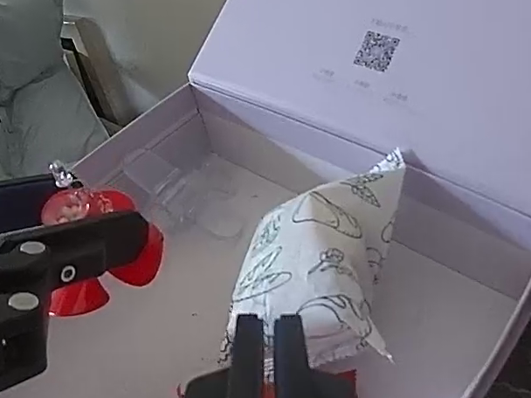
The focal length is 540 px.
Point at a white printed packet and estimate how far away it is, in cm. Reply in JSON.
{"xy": [313, 261], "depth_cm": 19.8}
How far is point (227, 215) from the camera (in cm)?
30.8
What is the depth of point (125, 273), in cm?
17.5
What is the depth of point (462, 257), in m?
0.24
